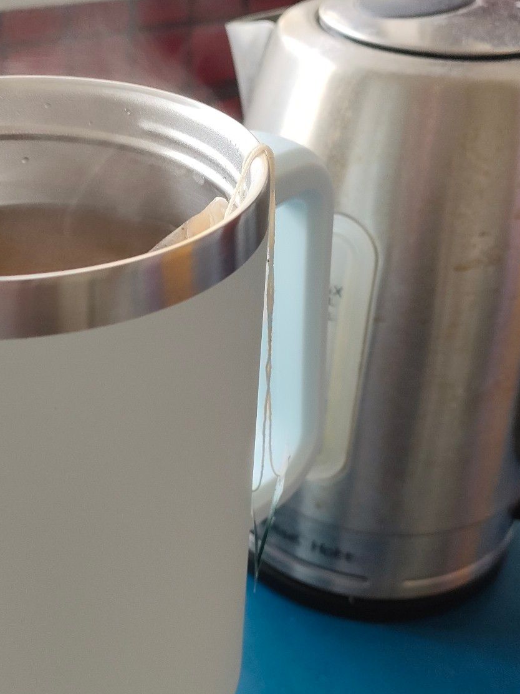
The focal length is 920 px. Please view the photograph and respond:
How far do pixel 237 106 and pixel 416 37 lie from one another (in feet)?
1.41

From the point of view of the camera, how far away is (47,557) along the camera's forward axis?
0.26 m

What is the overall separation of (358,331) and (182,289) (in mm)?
259

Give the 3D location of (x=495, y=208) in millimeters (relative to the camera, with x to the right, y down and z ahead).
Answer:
(113, -66, 456)

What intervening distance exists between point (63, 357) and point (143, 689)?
14 cm

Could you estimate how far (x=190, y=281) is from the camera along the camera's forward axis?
0.80 ft

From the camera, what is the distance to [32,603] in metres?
0.27

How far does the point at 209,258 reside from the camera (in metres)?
0.25

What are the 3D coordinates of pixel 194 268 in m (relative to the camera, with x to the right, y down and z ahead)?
(-0.02, -0.02, 0.24)

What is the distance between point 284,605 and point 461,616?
0.11 meters

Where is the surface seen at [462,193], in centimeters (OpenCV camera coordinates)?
(10, -7, 45)

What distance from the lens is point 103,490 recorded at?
0.84ft

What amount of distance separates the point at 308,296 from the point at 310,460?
8 cm

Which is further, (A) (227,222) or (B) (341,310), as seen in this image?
(B) (341,310)

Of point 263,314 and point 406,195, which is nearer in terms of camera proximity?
point 263,314

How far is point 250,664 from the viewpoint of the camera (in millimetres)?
543

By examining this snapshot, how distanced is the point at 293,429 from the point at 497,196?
15 cm

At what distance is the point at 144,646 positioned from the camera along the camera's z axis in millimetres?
297

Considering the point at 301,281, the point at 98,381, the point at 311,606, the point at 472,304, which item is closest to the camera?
the point at 98,381

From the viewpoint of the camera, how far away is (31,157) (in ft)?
1.12

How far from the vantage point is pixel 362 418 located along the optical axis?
508 mm

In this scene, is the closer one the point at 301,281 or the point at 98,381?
the point at 98,381

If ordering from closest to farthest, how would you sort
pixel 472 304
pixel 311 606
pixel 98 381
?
pixel 98 381 < pixel 472 304 < pixel 311 606
